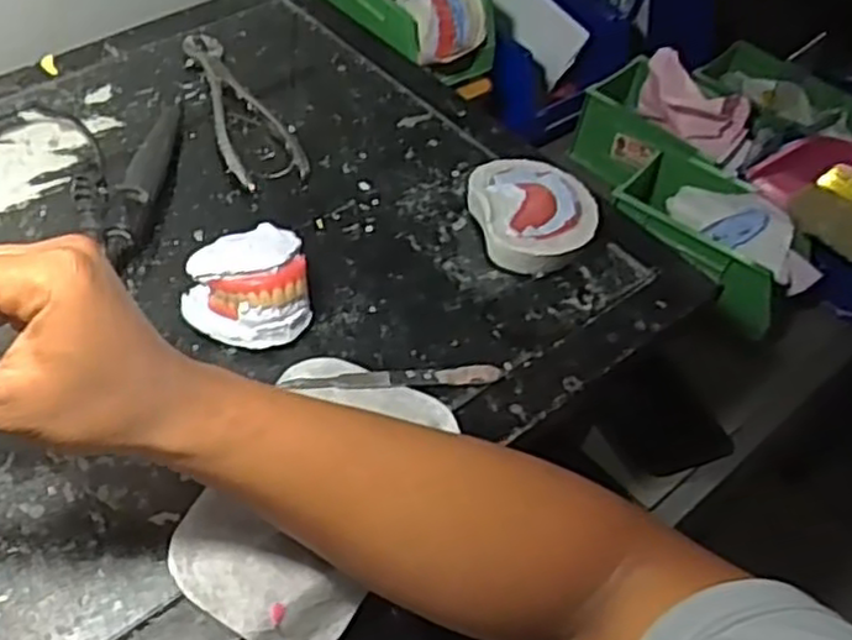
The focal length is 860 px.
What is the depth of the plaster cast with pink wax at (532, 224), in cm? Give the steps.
Opposite edges: (468, 210), (599, 210)
True size across the line of sight ~ 9.2 cm
Apparent size = 599 - 468 = 131 px
Depth = focal length * true size / apparent size = 860 * 9.2 / 131 = 60.4 cm
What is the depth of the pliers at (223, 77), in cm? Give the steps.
Opposite edges: (188, 36), (305, 180)
True size across the line of sight ~ 14.8 cm
Apparent size = sqrt((305 - 188)**2 + (180 - 36)**2) = 186 px
Depth = focal length * true size / apparent size = 860 * 14.8 / 186 = 68.4 cm
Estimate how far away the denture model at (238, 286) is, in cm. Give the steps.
Opposite edges: (180, 299), (310, 299)
True size across the line of sight ~ 8.1 cm
Apparent size = 310 - 180 = 130 px
Depth = focal length * true size / apparent size = 860 * 8.1 / 130 = 53.6 cm
